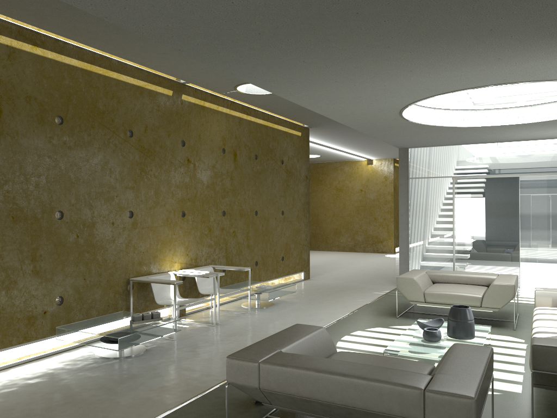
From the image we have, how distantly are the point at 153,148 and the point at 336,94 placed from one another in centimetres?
261

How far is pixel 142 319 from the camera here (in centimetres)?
519

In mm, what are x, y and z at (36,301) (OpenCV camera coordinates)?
(-2426, 925, 4840)

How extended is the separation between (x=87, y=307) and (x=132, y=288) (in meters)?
0.70

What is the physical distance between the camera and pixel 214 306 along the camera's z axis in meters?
6.24

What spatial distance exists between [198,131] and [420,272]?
3.87 meters

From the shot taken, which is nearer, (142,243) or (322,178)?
(142,243)

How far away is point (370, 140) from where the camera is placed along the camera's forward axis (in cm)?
1247

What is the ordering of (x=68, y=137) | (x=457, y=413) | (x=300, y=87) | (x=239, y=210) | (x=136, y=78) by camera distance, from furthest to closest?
(x=239, y=210) → (x=136, y=78) → (x=68, y=137) → (x=300, y=87) → (x=457, y=413)

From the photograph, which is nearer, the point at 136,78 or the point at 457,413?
the point at 457,413

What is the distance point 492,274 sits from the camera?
6.82m

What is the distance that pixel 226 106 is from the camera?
7.80m

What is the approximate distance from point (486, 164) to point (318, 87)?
516 cm

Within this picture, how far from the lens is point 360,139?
1228 cm

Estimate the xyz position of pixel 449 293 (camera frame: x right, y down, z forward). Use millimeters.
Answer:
(2238, 1110, 6330)

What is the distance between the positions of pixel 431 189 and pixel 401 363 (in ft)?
20.6

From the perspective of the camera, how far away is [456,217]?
886cm

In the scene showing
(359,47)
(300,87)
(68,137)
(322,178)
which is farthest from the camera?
(322,178)

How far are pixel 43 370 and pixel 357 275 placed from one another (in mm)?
7780

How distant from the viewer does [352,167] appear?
56.9 feet

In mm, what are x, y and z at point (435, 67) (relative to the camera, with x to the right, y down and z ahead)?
(1341, -1202, 4107)

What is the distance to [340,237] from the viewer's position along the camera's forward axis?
57.7ft
